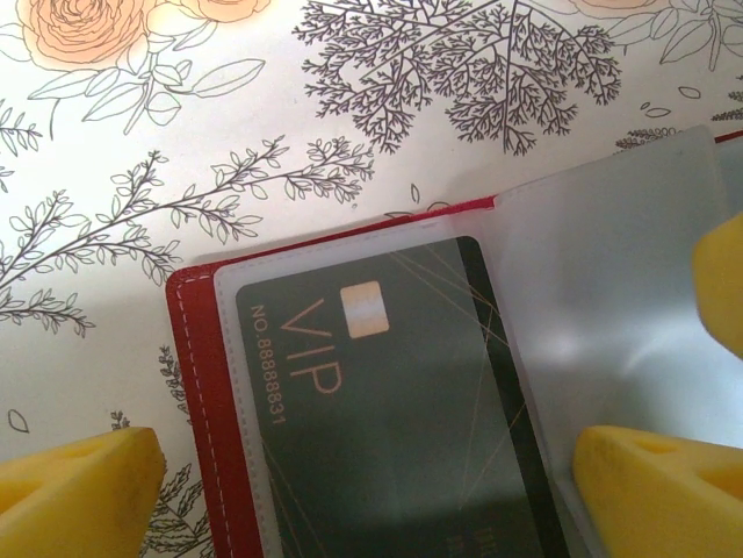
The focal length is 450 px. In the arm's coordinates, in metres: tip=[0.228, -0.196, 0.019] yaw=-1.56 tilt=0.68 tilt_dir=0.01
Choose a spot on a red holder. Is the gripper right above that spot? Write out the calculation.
Red holder: pixel (197, 384)
Going straight down, the gripper lands at: (384, 445)
Error right in the picture ≈ -0.041 m
Error up in the picture ≈ 0.013 m
Picture right, in the arm's axes = (cos(yaw), sin(yaw)) = (cos(-1.56), sin(-1.56)) = (0.011, -1.000)
Picture up, in the arm's axes = (-sin(yaw), cos(yaw)) = (1.000, 0.011)
Move = error right * picture right + error up * picture up = -0.041 * (0.011, -1.000) + 0.013 * (1.000, 0.011) = (0.013, 0.041) m
Target = tip + move = (0.228, -0.196) + (0.013, 0.041) = (0.241, -0.155) m
Distance to move = sqrt(0.013^2 + 0.041^2) = 0.043 m
Lined up (within 0.02 m)? 0.043 >= 0.02, so no
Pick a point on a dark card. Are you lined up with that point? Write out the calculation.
Dark card: pixel (383, 430)
Going straight down, the gripper lands at: (384, 445)
Error right in the picture ≈ 0.000 m
Error up in the picture ≈ 0.003 m
Picture right, in the arm's axes = (cos(yaw), sin(yaw)) = (cos(-1.56), sin(-1.56)) = (0.011, -1.000)
Picture up, in the arm's axes = (-sin(yaw), cos(yaw)) = (1.000, 0.011)
Move = error right * picture right + error up * picture up = 0.000 * (0.011, -1.000) + 0.003 * (1.000, 0.011) = (0.003, 0.000) m
Target = tip + move = (0.228, -0.196) + (0.003, 0.000) = (0.231, -0.196) m
Distance to move = sqrt(0.003^2 + 0.000^2) = 0.003 m
Lined up (within 0.02 m)? 0.003 < 0.02, so yes
